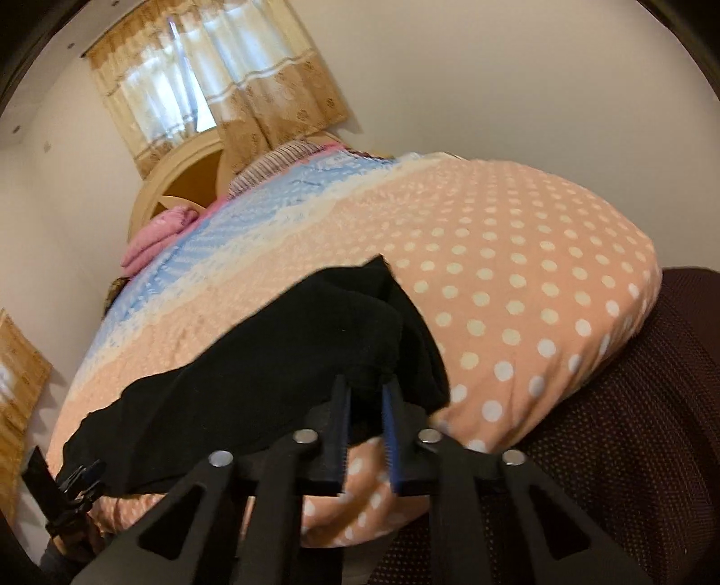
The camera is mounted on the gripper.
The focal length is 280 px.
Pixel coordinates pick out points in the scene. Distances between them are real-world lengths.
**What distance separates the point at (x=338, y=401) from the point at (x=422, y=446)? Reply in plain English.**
The distance is about 3.6 centimeters.

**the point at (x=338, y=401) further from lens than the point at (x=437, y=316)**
No.

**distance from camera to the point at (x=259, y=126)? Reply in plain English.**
140.1 centimeters, roughly.

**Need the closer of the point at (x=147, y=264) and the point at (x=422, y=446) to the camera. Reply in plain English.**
The point at (x=422, y=446) is in front.

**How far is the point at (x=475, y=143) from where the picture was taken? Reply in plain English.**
Somewhere near 123.1 centimeters.

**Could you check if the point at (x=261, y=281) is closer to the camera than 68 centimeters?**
Yes.

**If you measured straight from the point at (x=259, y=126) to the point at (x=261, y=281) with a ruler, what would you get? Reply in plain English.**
About 164.5 centimeters apart.

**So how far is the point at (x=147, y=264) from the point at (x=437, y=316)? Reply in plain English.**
The distance is about 178.2 centimeters.

